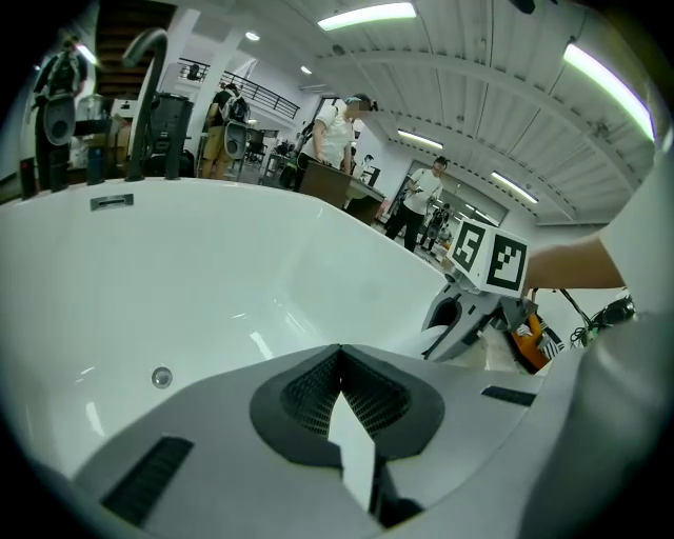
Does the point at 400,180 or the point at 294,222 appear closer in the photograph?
the point at 294,222

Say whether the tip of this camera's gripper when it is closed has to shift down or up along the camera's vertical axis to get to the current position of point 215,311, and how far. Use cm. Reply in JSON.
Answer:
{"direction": "down", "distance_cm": 9.8}

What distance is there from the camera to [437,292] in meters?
0.49

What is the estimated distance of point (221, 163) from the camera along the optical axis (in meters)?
1.62

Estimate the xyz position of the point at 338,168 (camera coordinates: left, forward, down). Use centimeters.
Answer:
(2.0, 145.5, -100.1)

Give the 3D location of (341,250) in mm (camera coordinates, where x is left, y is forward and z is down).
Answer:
(-5, 648, -73)

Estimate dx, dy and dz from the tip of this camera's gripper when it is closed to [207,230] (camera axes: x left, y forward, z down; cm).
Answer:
(38.1, 25.6, -16.0)

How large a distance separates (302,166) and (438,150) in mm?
4605

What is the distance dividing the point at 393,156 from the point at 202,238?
5.76 metres

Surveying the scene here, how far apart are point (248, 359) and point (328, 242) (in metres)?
0.54

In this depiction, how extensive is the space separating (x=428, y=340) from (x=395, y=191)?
5301mm

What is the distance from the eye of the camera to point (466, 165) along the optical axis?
11.398 ft

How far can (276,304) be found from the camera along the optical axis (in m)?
0.66

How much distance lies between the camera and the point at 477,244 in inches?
5.50

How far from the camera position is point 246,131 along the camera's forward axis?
59.15 inches

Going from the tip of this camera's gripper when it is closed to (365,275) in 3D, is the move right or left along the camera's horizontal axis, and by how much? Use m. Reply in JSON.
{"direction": "right", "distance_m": 0.089}

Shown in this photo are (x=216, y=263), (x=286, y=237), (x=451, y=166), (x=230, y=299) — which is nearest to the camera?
(x=216, y=263)

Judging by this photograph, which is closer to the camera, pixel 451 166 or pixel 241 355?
pixel 241 355

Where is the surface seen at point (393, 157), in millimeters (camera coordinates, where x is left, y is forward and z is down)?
(-1705, 4408, -3585)

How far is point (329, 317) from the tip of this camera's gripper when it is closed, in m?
0.56

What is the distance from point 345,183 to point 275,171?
2234mm

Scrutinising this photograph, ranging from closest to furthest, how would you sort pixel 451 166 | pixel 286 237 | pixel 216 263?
pixel 216 263, pixel 286 237, pixel 451 166

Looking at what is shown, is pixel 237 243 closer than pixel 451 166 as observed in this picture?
Yes

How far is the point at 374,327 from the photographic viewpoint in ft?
1.88

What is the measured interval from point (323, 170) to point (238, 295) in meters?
1.11

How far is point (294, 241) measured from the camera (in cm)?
65.8

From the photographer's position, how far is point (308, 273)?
695mm
